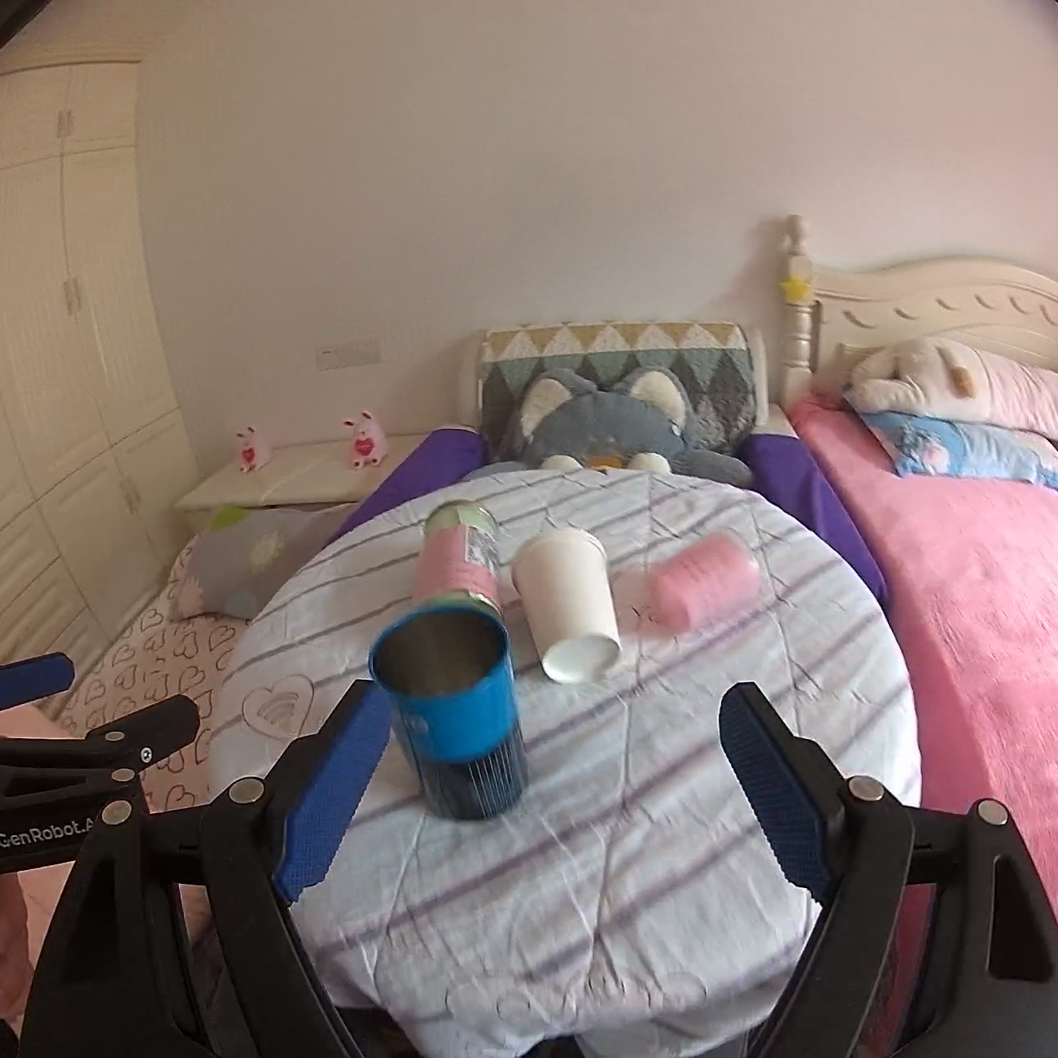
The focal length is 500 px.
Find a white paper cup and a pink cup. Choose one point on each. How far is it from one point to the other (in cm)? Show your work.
White paper cup: pixel (570, 602), depth ≈ 32.9 cm
Pink cup: pixel (704, 587), depth ≈ 33.6 cm
Difference across the image ≈ 9.4 cm
Depth difference = 33.6 - 32.9 = 0.7 cm
Distance = √(difference across the image² + depth difference²) = √(9.4² + 0.7²) = 9.4 cm
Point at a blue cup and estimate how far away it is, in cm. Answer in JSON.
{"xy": [451, 719], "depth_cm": 20.4}
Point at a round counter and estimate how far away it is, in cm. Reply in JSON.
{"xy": [643, 854], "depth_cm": 22.4}
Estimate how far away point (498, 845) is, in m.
0.238
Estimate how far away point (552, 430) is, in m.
1.072
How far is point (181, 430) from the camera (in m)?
1.671
